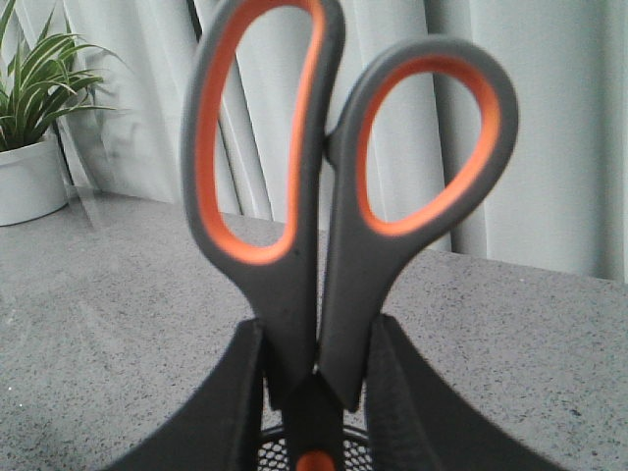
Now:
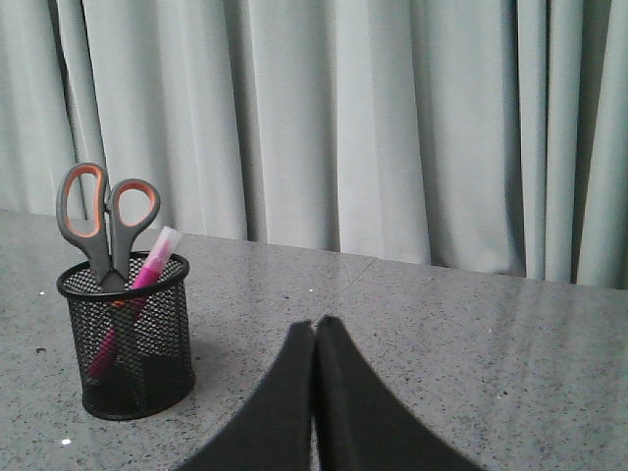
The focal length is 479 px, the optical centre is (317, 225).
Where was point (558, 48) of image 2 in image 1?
out of view
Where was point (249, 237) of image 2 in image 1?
[453, 251]
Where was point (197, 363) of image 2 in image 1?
out of view
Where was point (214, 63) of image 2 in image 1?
out of view
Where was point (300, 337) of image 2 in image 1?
on the gripper
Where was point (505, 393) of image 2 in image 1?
out of view
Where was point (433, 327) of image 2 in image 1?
out of view
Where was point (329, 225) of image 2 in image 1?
[597, 239]
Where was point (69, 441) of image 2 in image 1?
out of view
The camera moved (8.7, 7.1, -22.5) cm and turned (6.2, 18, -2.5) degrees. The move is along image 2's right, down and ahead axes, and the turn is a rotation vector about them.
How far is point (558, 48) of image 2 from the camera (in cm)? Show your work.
Same point in image 1: out of view, so can't triangulate
Depth by eye ≈ 54.0 cm
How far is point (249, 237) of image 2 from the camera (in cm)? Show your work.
Same point in image 1: (453, 251)
Lens distortion: small
Corrected for the turn = (453, 251) rotated by (-6.2, -18, 2.5) degrees = (297, 304)
Parallax in y = 304 - 237 = 67 px
Pixels from centre = 304 - 225 = 79 px
Depth = (focal length * move down - pixels from centre * move ahead) / parallax = (479 * 7.1 - 79 * (-22.5)) / 67 = (3400.9 - (-1777.5)) / 67 = 5178.4 / 67 = 77.3 cm
